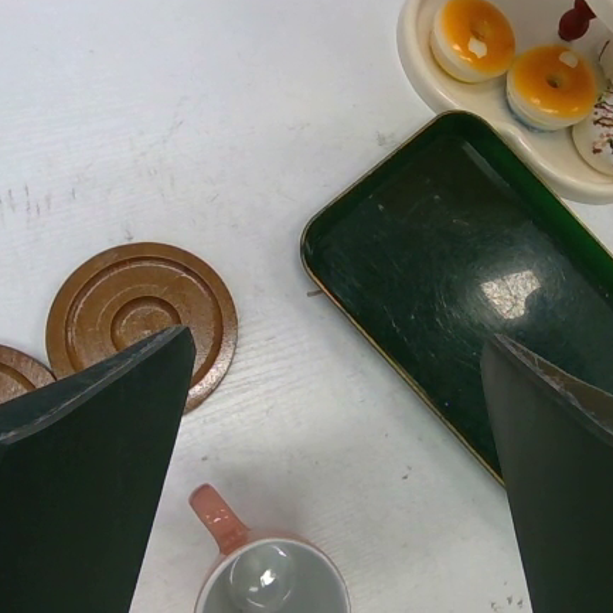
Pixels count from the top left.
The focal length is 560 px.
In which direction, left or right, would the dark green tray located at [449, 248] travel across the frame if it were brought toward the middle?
left
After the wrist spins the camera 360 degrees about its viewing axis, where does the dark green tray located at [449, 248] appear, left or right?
right
